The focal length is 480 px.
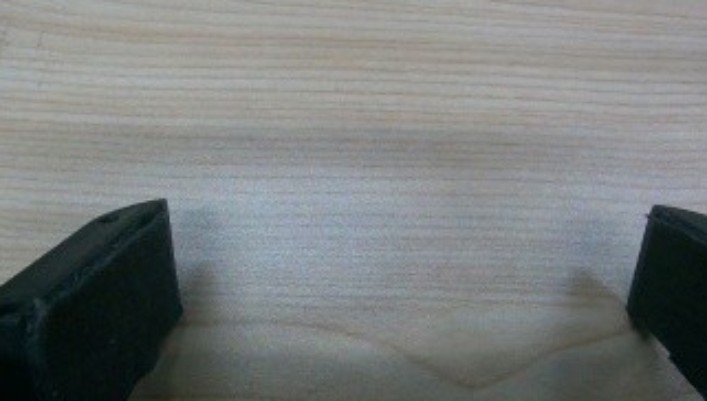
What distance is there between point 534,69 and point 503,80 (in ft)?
0.036

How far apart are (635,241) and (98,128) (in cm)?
15.3

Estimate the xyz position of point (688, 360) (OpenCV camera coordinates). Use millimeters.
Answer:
(58, 28, 81)

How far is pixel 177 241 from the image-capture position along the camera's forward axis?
125mm

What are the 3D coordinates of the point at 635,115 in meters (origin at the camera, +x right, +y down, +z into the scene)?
(0.084, -0.025, 0.141)

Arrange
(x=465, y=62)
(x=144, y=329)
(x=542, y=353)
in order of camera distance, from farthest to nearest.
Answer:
(x=465, y=62)
(x=542, y=353)
(x=144, y=329)

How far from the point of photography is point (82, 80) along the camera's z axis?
147 mm

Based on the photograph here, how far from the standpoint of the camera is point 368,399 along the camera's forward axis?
109 millimetres

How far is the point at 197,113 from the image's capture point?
0.466 feet

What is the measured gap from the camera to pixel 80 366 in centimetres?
6.5

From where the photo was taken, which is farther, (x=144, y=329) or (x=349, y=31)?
(x=349, y=31)

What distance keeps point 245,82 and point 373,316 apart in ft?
0.263

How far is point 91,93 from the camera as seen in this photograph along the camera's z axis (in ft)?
0.477

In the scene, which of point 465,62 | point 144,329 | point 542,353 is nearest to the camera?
point 144,329

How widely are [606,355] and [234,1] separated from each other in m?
0.152

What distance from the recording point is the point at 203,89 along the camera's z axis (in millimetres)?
146

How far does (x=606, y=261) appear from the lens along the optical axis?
12.2 cm

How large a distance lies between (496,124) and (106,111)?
11.5 cm

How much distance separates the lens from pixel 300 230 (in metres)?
0.126

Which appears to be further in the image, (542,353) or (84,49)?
(84,49)

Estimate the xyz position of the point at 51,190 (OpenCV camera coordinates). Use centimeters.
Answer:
(-8.3, -0.3, 13.2)

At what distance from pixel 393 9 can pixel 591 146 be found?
76 millimetres
